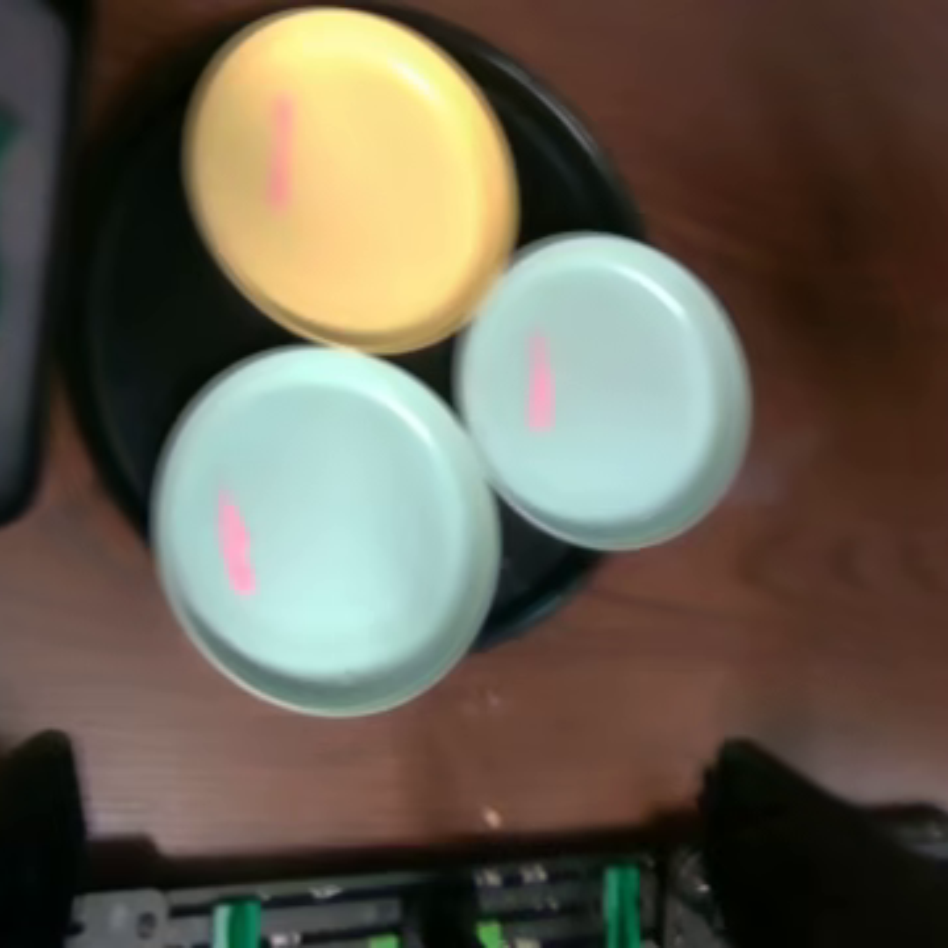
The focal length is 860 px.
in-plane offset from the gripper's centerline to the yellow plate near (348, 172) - 1.0 inches to the left and 0.5 inches up
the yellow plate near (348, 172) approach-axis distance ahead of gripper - 16.8 inches
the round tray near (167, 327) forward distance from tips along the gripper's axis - 13.8 inches
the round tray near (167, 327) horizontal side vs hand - left
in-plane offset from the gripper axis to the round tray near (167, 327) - 4.5 inches to the left and 2.0 inches down
